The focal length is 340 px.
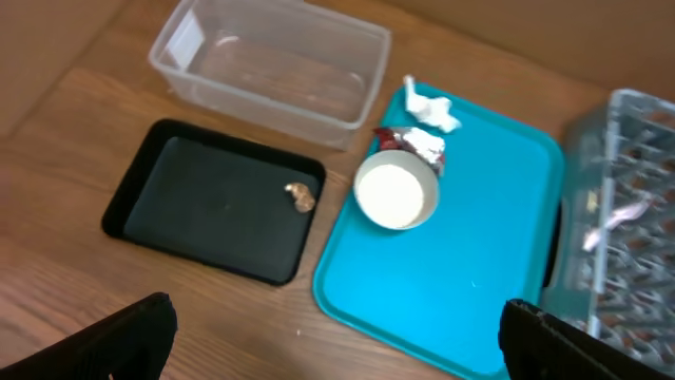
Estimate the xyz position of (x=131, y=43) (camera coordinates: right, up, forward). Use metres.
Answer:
(-0.362, 0.257, 0.593)

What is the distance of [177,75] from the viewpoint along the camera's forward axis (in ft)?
1.550

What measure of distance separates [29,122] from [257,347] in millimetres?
496

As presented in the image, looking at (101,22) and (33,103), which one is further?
(101,22)

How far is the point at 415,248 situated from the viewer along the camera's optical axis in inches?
19.86

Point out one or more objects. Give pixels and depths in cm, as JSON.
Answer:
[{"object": "black tray", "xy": [211, 201], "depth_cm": 50.4}]

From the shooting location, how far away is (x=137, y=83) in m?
0.567

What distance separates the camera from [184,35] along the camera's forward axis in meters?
0.525

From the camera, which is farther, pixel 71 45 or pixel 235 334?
pixel 71 45

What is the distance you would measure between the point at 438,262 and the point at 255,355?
0.281 meters

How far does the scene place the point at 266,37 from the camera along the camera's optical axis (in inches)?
23.52

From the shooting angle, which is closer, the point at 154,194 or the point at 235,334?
the point at 235,334

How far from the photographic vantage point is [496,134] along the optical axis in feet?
1.913

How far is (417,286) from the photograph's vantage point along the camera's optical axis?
0.485m

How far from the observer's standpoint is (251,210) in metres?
0.504

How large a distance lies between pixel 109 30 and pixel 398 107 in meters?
0.526

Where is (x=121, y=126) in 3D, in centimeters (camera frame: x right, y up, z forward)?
(-34.3, 10.3, 53.8)

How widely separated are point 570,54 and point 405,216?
1.461 feet
